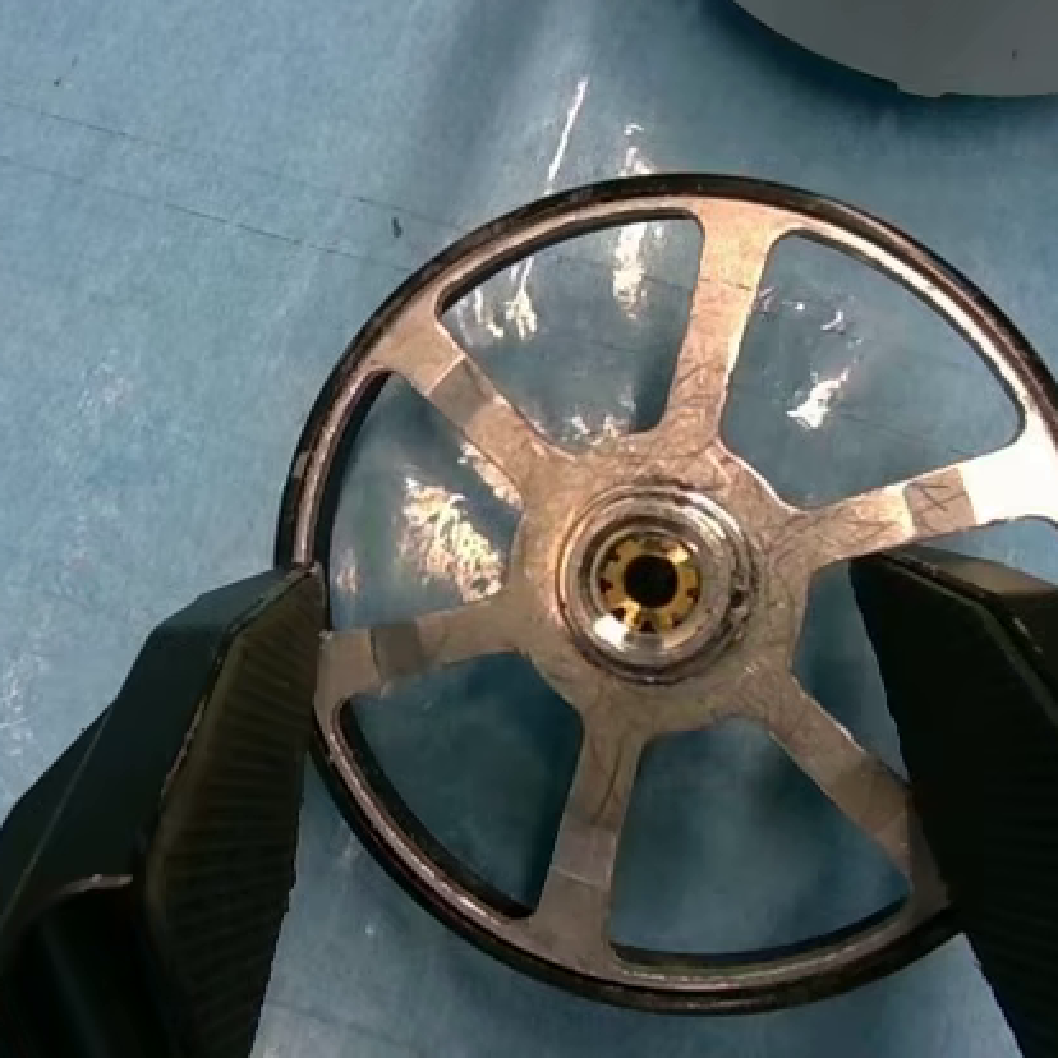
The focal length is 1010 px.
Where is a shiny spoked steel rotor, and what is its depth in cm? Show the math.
Position in the image: (665, 566)
Edges: (485, 946), (870, 219)
Apparent size = √((870 - 485)² + (946 - 219)²) = 823 px
Actual size ≈ 8.6 cm
Distance = focal length × actual size / apparent size = 1010 × 8.6 / 823 = 10.6 cm
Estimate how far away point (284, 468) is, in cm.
12.8
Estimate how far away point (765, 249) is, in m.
0.106
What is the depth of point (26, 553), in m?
0.126
